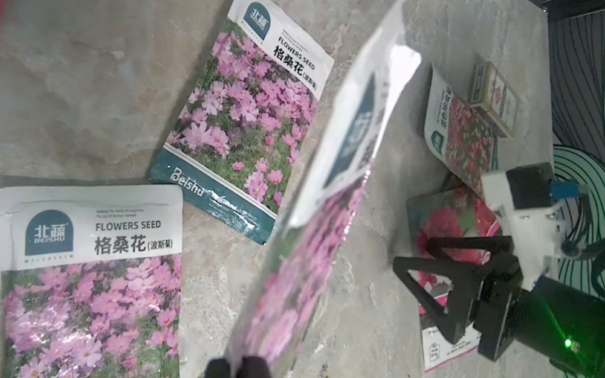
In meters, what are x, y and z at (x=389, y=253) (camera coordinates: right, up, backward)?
(0.082, -0.058, -0.439)

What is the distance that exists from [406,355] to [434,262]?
0.357 feet

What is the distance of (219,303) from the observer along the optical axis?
0.985 feet

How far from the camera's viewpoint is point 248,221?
31.8 centimetres

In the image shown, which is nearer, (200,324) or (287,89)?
(200,324)

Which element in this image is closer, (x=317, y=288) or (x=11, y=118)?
(x=317, y=288)

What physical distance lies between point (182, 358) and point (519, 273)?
0.944 feet

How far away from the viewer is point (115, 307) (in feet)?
0.808

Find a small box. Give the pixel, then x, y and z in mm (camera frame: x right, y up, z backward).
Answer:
[495, 97], at (241, 114, -564)

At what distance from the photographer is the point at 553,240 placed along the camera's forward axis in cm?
37.7

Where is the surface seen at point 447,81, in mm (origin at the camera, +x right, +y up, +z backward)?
(171, 125, -522)

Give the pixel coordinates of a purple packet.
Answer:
(326, 211)

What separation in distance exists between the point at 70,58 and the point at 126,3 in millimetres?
53

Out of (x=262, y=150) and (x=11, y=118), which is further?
(x=262, y=150)

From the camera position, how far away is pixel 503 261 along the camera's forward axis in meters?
0.396

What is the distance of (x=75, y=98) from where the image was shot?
226mm

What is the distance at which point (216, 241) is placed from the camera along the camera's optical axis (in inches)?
11.70

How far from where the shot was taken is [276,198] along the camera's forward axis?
33.9cm

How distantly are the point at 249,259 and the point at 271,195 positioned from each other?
0.051m
